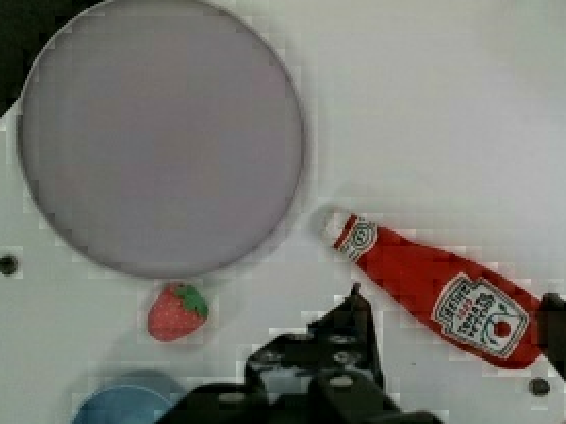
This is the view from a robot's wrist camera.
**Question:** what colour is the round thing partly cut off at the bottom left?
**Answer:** it's blue.

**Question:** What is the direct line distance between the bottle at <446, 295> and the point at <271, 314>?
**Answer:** approximately 0.152 m

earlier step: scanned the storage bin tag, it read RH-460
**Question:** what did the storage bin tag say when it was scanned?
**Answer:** the storage bin tag read RH-460.

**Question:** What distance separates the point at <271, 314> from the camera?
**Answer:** approximately 0.559 m

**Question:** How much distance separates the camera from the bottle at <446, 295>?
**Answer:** approximately 0.514 m

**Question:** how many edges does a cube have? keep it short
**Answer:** twelve edges

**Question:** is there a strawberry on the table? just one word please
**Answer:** yes

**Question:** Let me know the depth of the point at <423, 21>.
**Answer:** approximately 0.557 m

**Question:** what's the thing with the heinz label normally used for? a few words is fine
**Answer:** adding ketchup to food

